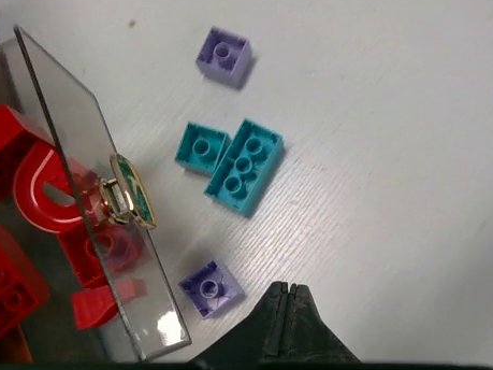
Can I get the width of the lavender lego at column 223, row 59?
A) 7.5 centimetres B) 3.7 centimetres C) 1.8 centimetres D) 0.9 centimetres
B
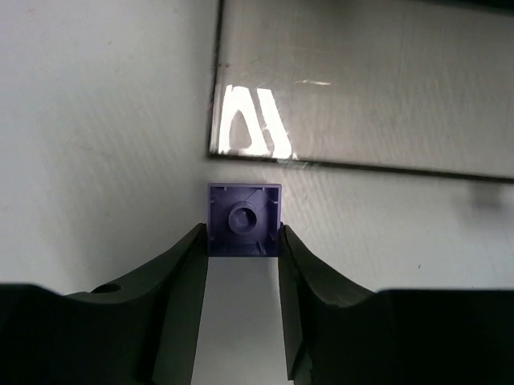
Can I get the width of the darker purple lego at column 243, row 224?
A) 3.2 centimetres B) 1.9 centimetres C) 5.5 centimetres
A
